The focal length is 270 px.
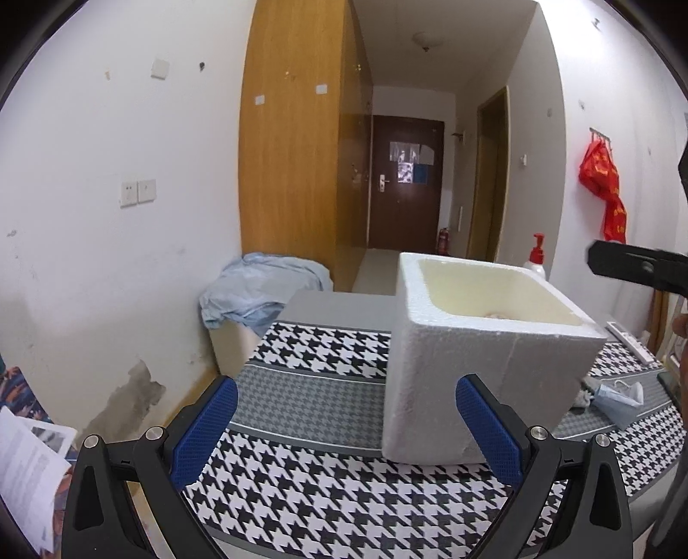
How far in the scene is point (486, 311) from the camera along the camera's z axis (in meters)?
0.30

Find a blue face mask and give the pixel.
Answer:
(618,397)

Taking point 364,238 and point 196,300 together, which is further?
point 364,238

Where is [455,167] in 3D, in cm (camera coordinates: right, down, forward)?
(154.6, -186.5, 318.2)

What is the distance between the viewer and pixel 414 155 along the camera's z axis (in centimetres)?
333.9

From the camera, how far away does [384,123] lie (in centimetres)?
320.6

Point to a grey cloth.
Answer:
[584,396]

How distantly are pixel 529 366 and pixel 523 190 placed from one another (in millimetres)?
1922

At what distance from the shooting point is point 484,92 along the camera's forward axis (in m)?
1.84

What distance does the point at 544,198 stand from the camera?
1213 mm

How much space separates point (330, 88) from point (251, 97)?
47.1 centimetres

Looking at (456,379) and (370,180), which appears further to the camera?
(370,180)

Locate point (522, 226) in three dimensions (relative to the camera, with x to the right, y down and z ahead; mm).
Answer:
(1261, -519, 1537)

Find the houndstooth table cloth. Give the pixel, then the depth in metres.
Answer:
[327, 507], 0.179 metres

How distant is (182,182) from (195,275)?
1.487 ft

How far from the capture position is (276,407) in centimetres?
29.2

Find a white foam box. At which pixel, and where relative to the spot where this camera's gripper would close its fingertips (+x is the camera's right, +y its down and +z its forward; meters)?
[482, 366], offset (0.093, 0.011, 0.029)

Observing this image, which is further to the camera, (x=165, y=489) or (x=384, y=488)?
(x=384, y=488)

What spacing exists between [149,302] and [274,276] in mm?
642

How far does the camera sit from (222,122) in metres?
1.06

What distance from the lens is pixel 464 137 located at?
2694mm
